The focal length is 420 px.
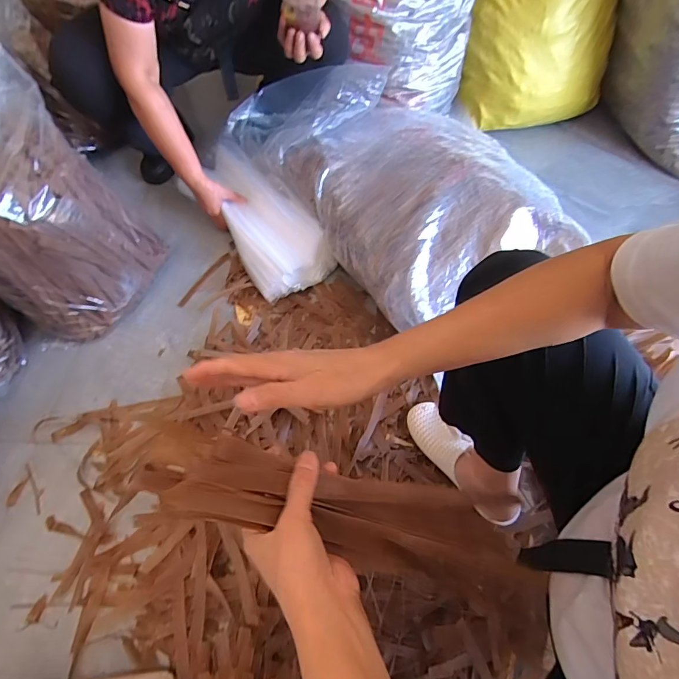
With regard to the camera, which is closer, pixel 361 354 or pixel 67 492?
pixel 361 354

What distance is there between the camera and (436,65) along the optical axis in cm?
107.1

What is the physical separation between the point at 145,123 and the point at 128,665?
96.8 cm

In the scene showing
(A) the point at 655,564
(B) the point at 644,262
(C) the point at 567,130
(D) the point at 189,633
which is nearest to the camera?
(A) the point at 655,564

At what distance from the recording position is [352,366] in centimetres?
32.6

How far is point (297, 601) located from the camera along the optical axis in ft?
0.90

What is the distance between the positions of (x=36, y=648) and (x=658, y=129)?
167.8cm

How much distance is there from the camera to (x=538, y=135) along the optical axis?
4.076 ft

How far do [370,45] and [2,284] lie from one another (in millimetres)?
962

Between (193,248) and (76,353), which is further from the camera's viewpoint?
(193,248)

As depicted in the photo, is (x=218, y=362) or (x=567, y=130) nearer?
(x=218, y=362)

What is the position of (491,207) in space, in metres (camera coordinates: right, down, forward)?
(0.282, -0.245, 0.780)

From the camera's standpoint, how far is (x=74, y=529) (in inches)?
27.51

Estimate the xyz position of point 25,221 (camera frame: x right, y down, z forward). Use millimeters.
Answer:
(-517, -194, 697)

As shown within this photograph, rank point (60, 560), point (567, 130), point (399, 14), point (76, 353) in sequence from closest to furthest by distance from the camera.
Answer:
point (60, 560) < point (76, 353) < point (399, 14) < point (567, 130)

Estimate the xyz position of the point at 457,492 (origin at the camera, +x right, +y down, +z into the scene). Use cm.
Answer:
(11.0, 14.3, 39.4)

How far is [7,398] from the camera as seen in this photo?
2.641ft

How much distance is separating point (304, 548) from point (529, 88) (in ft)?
4.21

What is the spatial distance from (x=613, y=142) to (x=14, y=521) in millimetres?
1634

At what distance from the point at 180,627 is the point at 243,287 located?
621mm

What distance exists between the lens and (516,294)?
35.3cm

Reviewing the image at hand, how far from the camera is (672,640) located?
220 millimetres

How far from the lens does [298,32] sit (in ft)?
2.42
